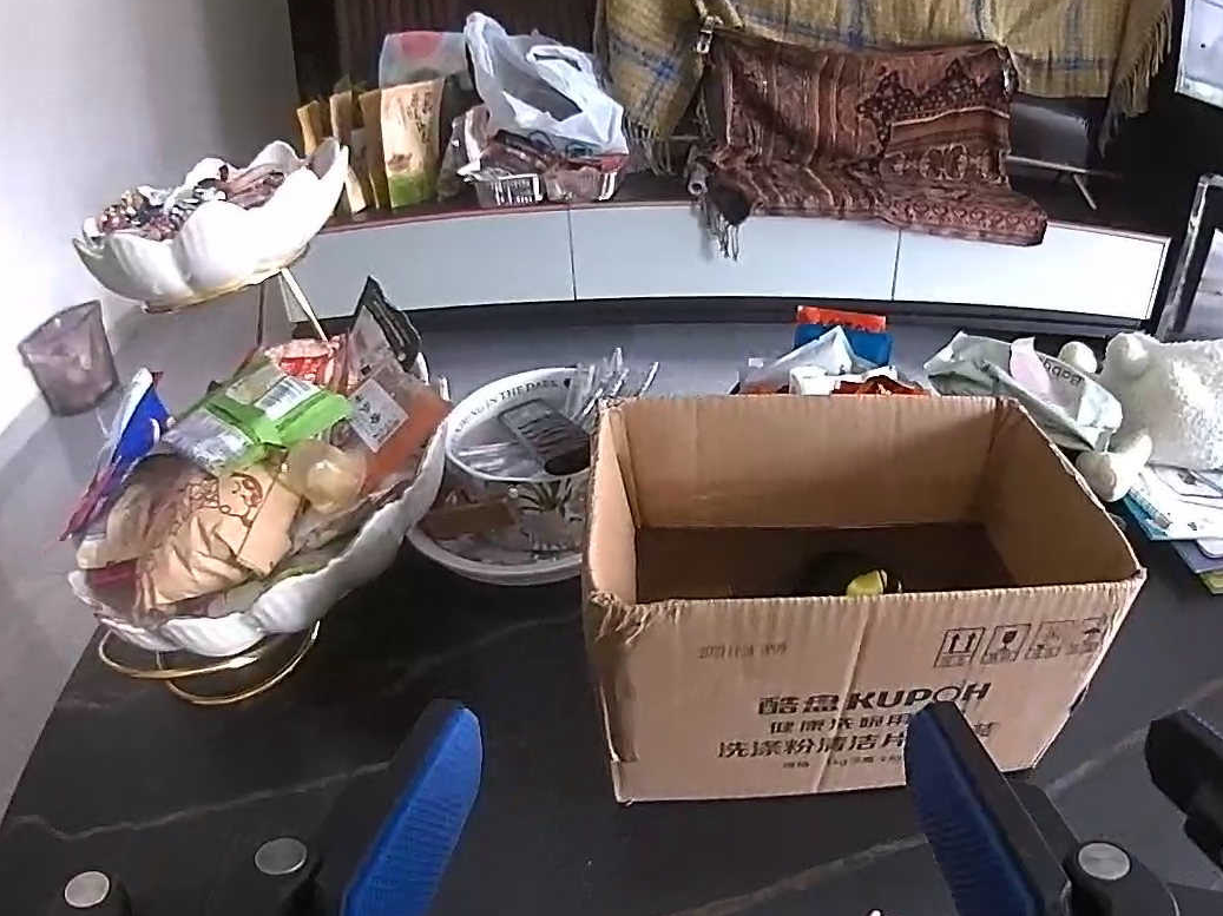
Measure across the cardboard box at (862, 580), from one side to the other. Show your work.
Actual span ≈ 20.3 cm
Opposite edges: (857, 397), (869, 786)
Span in pixels = √((869 - 857)² + (786 - 397)²) = 389 px
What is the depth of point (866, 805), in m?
0.36
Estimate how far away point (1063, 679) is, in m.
0.30
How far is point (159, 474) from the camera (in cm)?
37.3
